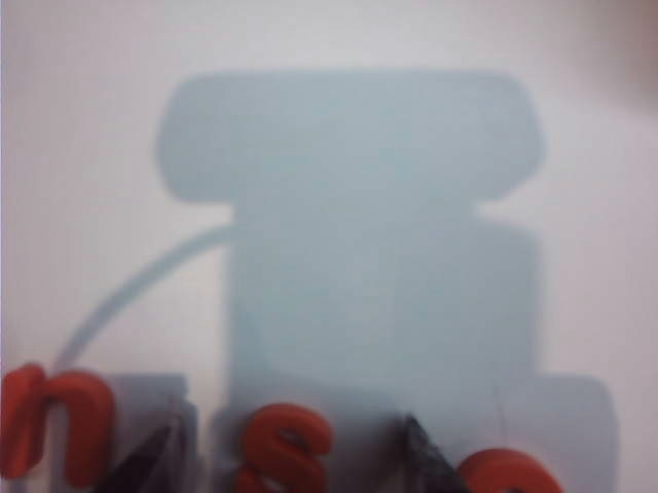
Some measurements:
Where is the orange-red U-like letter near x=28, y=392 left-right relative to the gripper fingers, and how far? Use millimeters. Left: 56 mm.
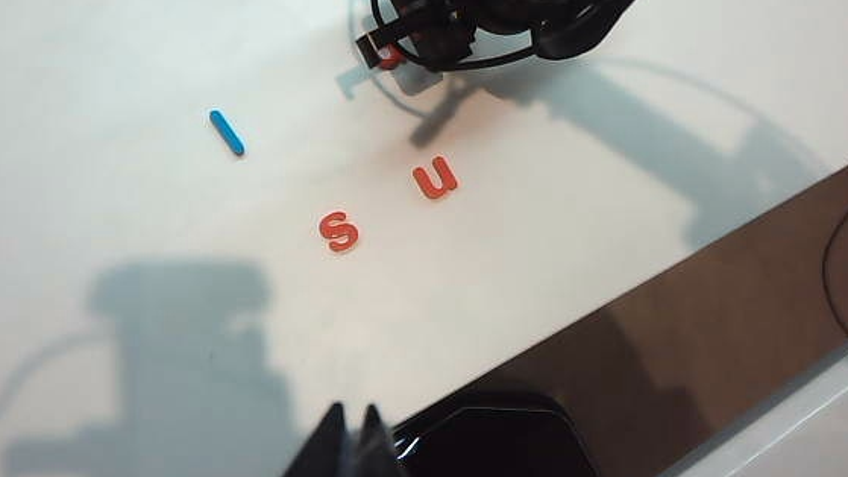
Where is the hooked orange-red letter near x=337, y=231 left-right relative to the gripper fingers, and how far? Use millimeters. Left: 44 mm.
